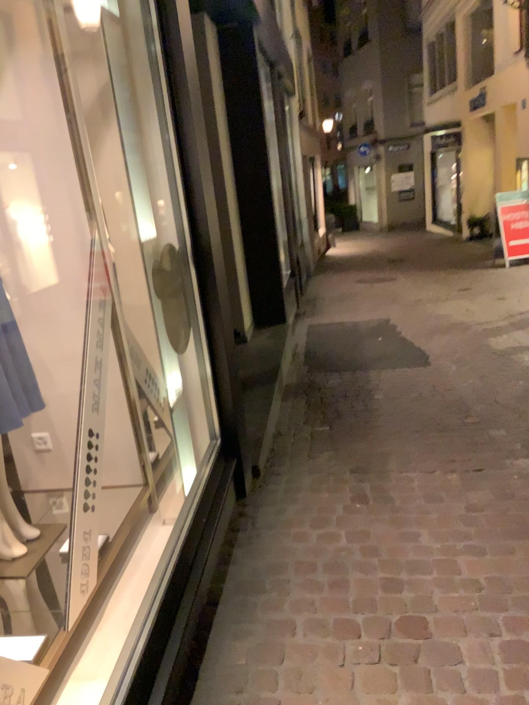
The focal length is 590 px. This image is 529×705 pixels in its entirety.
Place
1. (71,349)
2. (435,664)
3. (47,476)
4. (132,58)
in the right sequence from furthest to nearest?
(47,476)
(71,349)
(132,58)
(435,664)

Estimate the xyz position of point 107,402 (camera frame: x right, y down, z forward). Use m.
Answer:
(-0.69, 0.25, 2.61)

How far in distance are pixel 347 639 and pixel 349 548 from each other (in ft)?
1.60

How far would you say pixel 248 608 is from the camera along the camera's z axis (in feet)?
6.54

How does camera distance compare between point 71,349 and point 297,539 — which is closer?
point 297,539

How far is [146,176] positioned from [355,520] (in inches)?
65.4

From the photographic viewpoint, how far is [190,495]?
213 cm

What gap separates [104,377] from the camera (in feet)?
8.53

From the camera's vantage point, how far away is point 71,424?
2.68 m

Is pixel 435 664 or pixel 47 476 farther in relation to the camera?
pixel 47 476

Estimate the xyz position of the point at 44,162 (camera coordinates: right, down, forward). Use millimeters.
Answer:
(-895, -745, 2398)

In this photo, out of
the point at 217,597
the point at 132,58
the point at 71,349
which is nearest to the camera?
the point at 217,597

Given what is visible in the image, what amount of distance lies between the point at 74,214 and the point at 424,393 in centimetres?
260

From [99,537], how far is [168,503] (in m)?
0.75

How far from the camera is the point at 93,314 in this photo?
100 inches

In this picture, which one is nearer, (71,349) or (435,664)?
(435,664)

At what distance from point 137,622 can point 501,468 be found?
1.94m

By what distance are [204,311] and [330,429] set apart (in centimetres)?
137

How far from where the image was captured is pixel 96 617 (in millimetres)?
1979

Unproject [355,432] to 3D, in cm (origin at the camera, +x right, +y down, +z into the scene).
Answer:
(54, 52, 346)

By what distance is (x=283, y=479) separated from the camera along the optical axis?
292 cm

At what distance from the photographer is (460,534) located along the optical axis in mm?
2299

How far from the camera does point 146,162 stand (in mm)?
2338
